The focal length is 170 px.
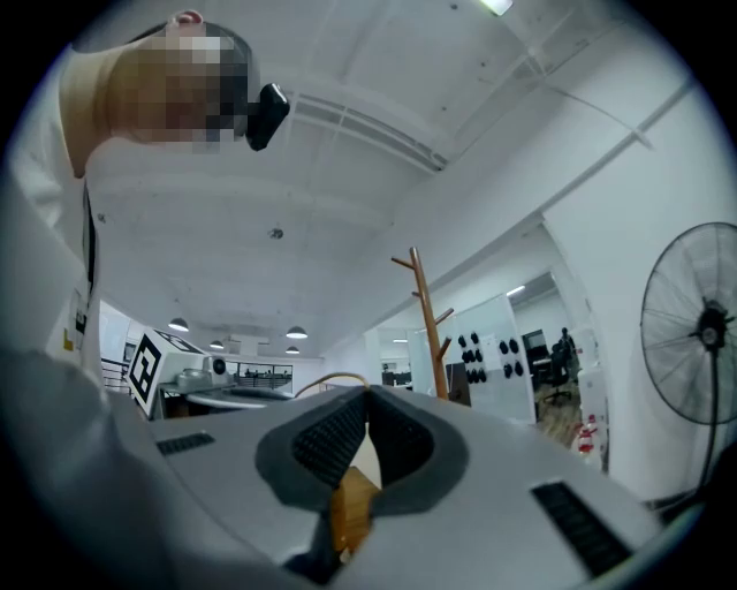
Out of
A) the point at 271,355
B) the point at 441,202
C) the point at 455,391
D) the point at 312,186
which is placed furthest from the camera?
the point at 271,355

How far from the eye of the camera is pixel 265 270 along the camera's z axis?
3.541 metres

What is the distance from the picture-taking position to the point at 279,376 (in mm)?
5645

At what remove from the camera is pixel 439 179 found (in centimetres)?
186.8

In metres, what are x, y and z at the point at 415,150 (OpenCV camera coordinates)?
(0.504, -1.639, 1.589)

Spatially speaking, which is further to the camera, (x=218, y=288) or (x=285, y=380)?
(x=285, y=380)

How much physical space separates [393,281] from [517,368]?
2.614 metres

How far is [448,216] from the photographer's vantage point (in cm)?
173.5

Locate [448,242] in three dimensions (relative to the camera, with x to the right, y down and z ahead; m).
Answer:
(0.836, -0.571, 1.725)

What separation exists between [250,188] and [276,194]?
1.321 ft

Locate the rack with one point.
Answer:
(428,316)

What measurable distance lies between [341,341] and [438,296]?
2785 millimetres

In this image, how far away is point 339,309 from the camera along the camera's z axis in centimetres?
475.8

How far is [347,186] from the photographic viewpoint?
2211 mm

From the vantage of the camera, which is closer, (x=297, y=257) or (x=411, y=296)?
(x=411, y=296)

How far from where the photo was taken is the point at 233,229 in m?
2.475

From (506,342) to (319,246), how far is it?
12.677 ft

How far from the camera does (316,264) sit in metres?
3.623
